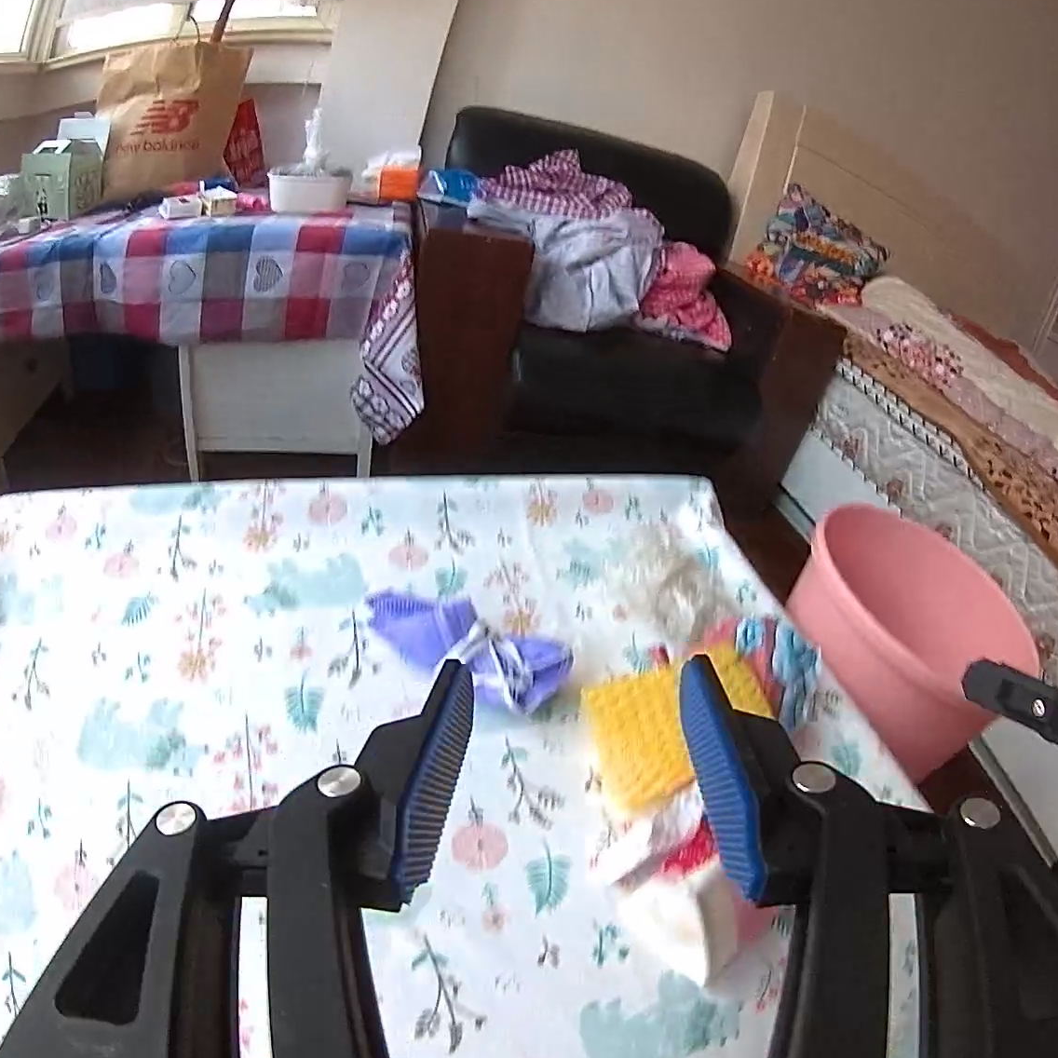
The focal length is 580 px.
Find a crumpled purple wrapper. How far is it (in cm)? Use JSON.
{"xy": [483, 652], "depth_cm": 25.9}
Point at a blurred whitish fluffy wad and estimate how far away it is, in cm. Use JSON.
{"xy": [670, 577], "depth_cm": 31.7}
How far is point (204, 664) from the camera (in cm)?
22.5
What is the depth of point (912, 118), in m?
1.439
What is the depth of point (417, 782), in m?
0.078
